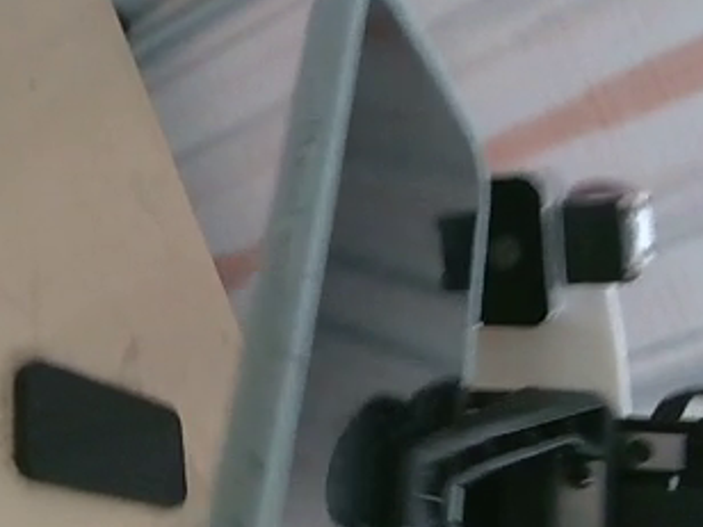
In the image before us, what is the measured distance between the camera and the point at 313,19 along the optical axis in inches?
6.16

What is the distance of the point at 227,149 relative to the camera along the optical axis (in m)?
0.833

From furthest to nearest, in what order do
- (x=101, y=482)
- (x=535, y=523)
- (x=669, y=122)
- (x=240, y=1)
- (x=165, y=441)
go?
(x=240, y=1), (x=669, y=122), (x=165, y=441), (x=101, y=482), (x=535, y=523)

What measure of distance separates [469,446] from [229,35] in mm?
703

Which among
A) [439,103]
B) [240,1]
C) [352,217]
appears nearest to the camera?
[352,217]

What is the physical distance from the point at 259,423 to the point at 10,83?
1.827 feet

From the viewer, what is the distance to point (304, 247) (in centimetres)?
13.5

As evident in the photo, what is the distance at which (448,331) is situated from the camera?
197mm

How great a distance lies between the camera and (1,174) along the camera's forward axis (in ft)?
1.853

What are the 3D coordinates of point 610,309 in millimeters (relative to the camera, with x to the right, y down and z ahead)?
(69, 12, 247)

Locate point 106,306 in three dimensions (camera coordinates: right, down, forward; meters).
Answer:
(-0.173, 0.031, 0.614)

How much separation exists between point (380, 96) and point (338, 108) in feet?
0.056

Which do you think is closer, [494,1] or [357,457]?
[357,457]

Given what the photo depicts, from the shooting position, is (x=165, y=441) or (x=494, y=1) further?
(x=494, y=1)

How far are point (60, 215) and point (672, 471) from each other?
1.592ft

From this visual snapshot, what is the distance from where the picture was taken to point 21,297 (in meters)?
0.539

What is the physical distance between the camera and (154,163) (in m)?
0.746

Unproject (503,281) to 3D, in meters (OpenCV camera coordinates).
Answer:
(0.040, 0.005, 0.241)

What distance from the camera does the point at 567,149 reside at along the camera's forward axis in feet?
2.419

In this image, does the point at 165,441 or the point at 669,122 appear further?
the point at 669,122

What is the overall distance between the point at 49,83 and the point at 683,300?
1.697ft

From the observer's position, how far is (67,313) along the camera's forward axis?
57.2cm

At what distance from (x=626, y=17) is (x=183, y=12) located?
387mm
